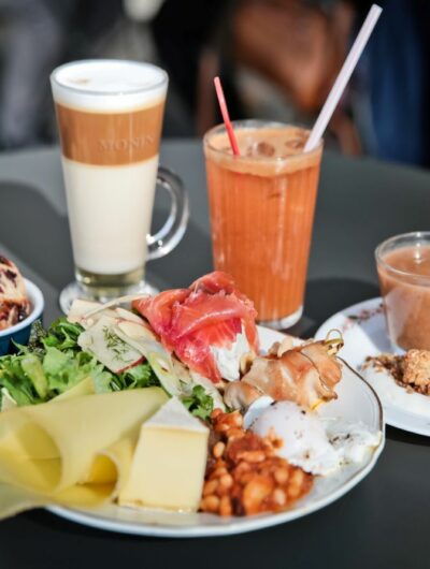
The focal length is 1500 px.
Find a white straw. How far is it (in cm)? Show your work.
Location: (343, 77)
Endpoints: (306, 151), (377, 5)
Size in the image = sqrt((377 - 306)**2 + (151 - 5)**2) = 162 px
Physical size ~ 10.3 cm
Distance = focal length * physical size / size in the image = 1500 * 10.3 / 162 = 95.4 cm
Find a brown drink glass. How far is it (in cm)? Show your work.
Location: (263, 213)
Endpoints: (255, 120), (274, 326)
Size in the image = sqrt((274 - 255)**2 + (326 - 120)**2) = 207 px
Physical size ~ 13.8 cm
Distance = focal length * physical size / size in the image = 1500 * 13.8 / 207 = 100.0 cm
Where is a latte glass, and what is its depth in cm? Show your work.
Location: (113, 173)
Endpoints: (109, 61), (119, 295)
Size in the image = sqrt((119 - 109)**2 + (295 - 61)**2) = 234 px
Physical size ~ 15.6 cm
Distance = focal length * physical size / size in the image = 1500 * 15.6 / 234 = 100.0 cm
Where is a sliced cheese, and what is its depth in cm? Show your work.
Location: (168, 461)
Endpoints: (155, 507), (184, 407)
Size in the image = sqrt((184 - 155)**2 + (507 - 407)**2) = 104 px
Physical size ~ 5.3 cm
Distance = focal length * physical size / size in the image = 1500 * 5.3 / 104 = 76.4 cm
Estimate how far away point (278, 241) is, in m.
0.994
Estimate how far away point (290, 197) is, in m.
0.981
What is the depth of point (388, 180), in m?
1.203
